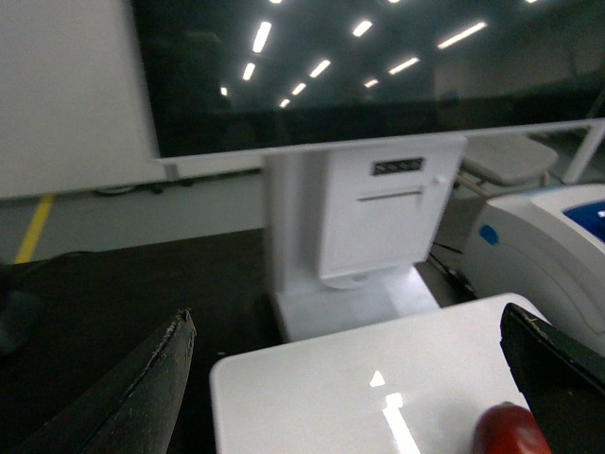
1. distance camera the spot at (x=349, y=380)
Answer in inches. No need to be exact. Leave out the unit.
14
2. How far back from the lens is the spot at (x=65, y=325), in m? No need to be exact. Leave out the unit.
0.48
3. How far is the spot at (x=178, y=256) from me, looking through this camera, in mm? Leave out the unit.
564
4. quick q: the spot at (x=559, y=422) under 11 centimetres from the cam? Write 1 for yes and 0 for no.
1
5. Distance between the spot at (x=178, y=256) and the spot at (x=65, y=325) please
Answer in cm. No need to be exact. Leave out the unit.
16
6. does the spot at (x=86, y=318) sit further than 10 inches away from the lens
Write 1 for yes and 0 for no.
1
